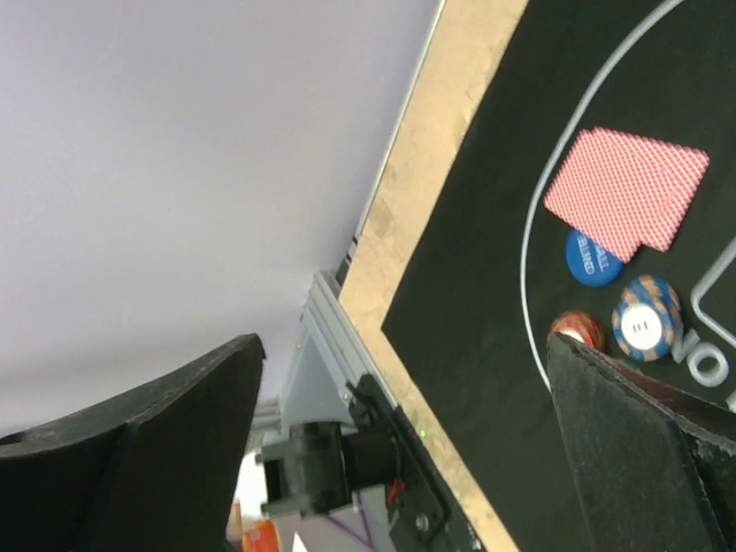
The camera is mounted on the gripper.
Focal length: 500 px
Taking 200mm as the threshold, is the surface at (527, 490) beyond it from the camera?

yes

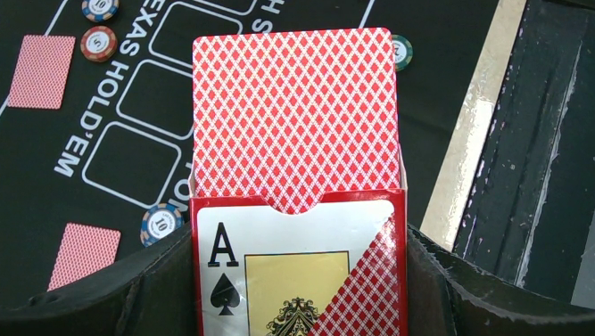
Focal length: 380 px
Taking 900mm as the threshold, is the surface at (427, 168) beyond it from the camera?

no

